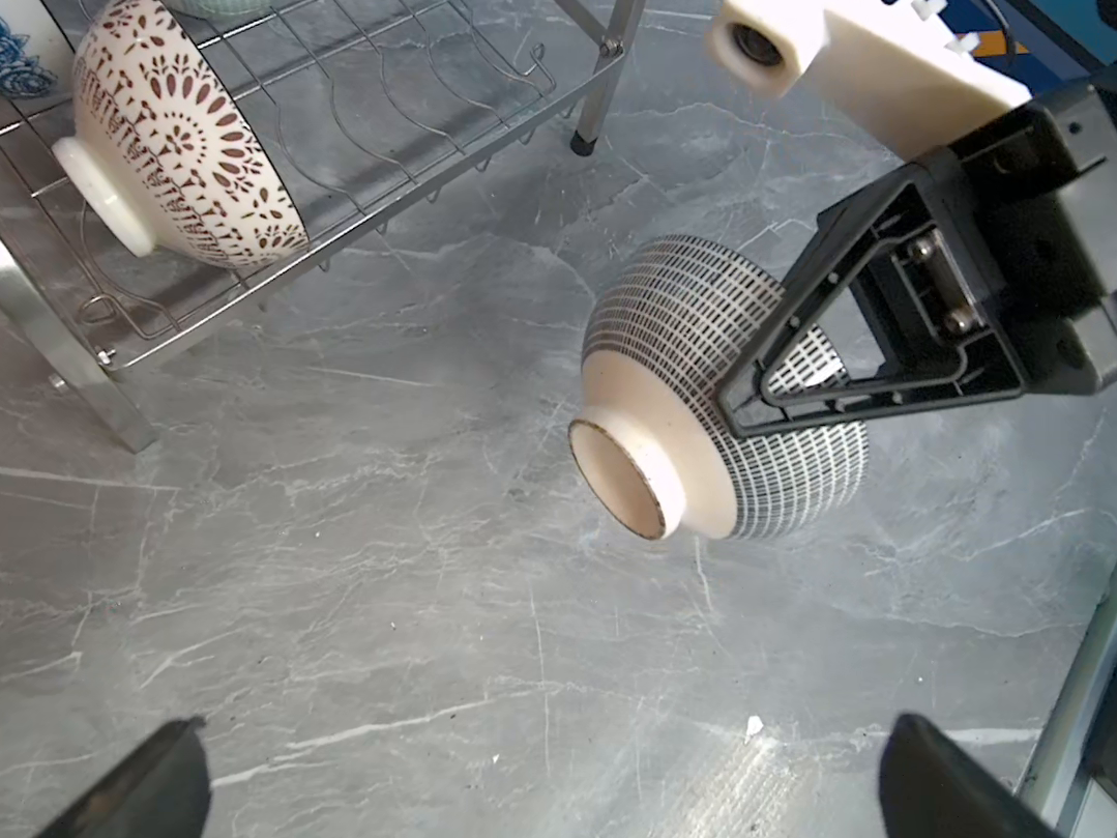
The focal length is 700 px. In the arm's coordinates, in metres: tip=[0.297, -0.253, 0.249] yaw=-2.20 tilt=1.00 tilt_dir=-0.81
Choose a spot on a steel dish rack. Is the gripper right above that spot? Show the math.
Steel dish rack: pixel (381, 94)
Going straight down, the gripper lands at: (405, 768)
Error right in the image ≈ -0.049 m
Error up in the image ≈ 0.351 m
Image right, in the arm's axes = (cos(yaw), sin(yaw)) = (cos(-2.20), sin(-2.20)) = (-0.589, -0.808)
Image up, in the arm's axes = (-sin(yaw), cos(yaw)) = (0.808, -0.589)
Move = error right · image right + error up · image up = -0.049 · (-0.589, -0.808) + 0.351 · (0.808, -0.589) = (0.312, -0.167) m
New position = tip + move = (0.297, -0.253) + (0.312, -0.167) = (0.609, -0.420) m
Distance to move = √(0.312² + (-0.167)²) = 0.354 m
Lined up (within 0.02 m)? 0.354 ≥ 0.02, so no
